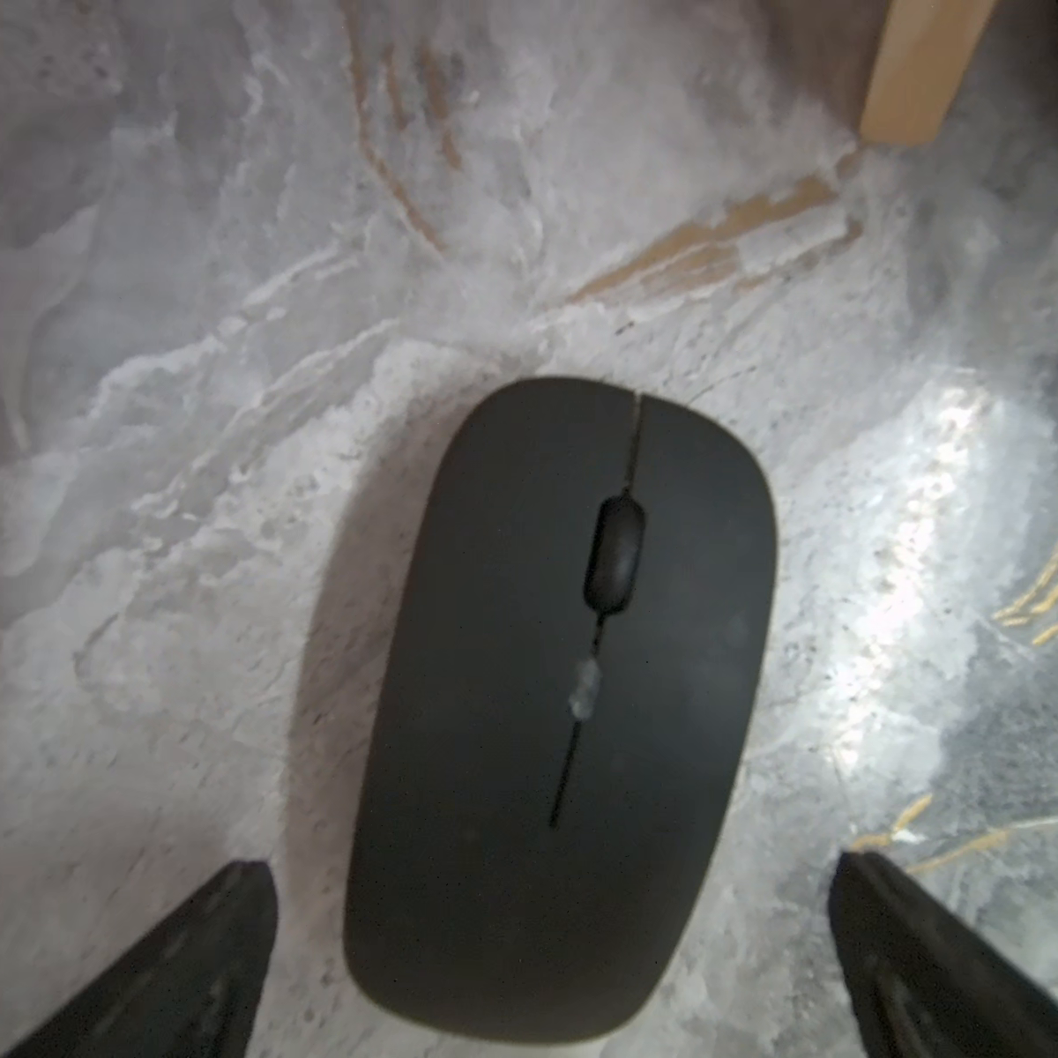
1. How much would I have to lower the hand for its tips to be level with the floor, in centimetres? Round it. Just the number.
2
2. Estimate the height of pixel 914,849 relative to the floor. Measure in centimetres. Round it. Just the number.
0
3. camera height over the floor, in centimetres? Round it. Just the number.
10
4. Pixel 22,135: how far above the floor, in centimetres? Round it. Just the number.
0
